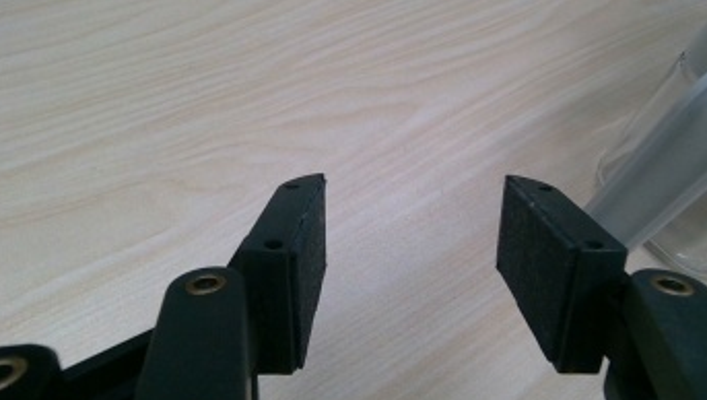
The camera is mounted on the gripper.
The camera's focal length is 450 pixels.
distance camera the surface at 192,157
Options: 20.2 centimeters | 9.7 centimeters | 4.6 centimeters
20.2 centimeters
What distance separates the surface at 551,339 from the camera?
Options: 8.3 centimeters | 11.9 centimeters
8.3 centimeters
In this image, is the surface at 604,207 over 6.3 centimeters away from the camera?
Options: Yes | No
Yes
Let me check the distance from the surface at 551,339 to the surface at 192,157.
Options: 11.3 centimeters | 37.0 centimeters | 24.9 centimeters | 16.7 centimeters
16.7 centimeters
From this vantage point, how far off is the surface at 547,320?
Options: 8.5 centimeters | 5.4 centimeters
8.5 centimeters
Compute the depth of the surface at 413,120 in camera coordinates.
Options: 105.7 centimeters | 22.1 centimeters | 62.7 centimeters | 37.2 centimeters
22.1 centimeters
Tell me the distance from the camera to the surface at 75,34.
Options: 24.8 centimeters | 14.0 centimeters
24.8 centimeters
